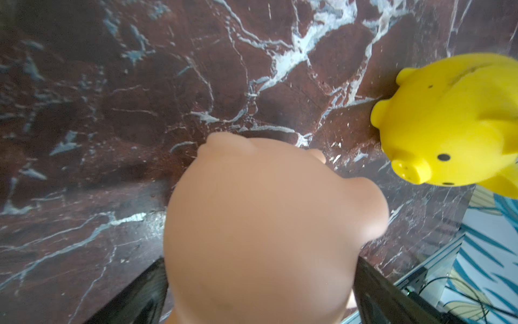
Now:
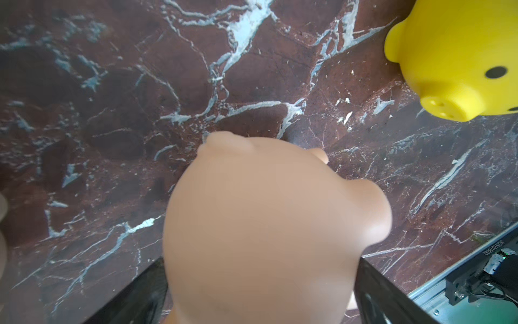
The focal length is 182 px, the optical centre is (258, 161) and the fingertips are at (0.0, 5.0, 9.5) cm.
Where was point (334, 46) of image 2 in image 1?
[341, 101]
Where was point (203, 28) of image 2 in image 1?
[254, 49]
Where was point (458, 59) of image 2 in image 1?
[422, 140]
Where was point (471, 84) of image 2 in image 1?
[427, 160]
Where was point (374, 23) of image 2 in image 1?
[369, 94]
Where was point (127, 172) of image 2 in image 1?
[136, 157]
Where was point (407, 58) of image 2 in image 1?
[387, 126]
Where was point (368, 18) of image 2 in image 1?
[366, 89]
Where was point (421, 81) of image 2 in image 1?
[394, 146]
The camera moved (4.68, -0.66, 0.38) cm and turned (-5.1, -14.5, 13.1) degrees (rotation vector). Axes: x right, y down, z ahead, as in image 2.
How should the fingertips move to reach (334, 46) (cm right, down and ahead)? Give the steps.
In image 1: (341, 101)
Lens distortion: small
With the camera's turn undone = (341, 101) rotated by (5.1, 14.5, -13.1) degrees = (388, 44)
Parallax in x = 388 - 334 = 54 px
Pixels from centre = 388 - 258 = 130 px
Depth = (focal length · move right - pixels from centre · move ahead) / parallax = (182 · 4.68 - 130 · 0.38) / 54 = (851.76 - 49.4) / 54 = 802.36 / 54 = 14.9 cm
Right of the camera ≈ 6.3 cm
Down from the camera ≈ -8.9 cm
From the fingertips = (right, down, depth) - fingertips = (6.3, -8.9, 14.9) - (0.0, 5.0, 9.5) = (6.3, -13.9, 5.4) cm
Between the fingers? no
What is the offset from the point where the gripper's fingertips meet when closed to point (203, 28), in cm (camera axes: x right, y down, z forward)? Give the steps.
In image 1: (254, 49)
Lens distortion: small
With the camera's turn undone = (254, 49) rotated by (5.1, 14.5, -13.1) degrees = (272, 23)
Parallax in x = 272 - 203 = 69 px
Pixels from centre = 272 - 258 = 14 px
Depth = (focal length · move right - pixels from centre · move ahead) / parallax = (182 · 4.68 - 14 · 0.38) / 69 = (851.76 - 5.32) / 69 = 846.44 / 69 = 12.3 cm
Right of the camera ≈ -3.7 cm
Down from the camera ≈ -8.5 cm
From the fingertips = (right, down, depth) - fingertips = (-3.7, -8.5, 12.3) - (0.0, 5.0, 9.5) = (-3.7, -13.5, 2.8) cm
Between the fingers? no
